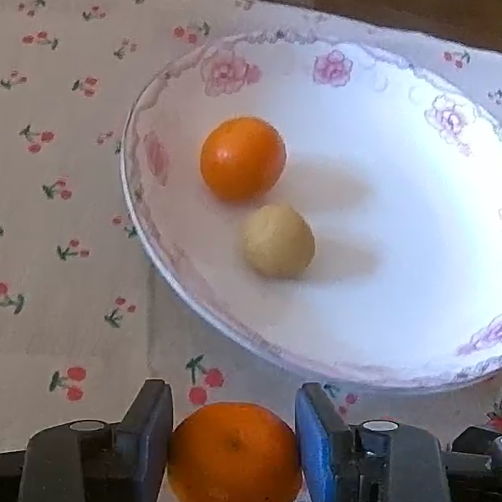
Q: Suppose a laser rangefinder on the camera measures both. Which reflection returns later, the small tan round fruit located at (280, 242) or the orange mandarin located at (236, 466)?
A: the small tan round fruit
Q: Which side of centre, right or left, is the only one the part of the white floral plate located at (434, 272) is present in?
A: right
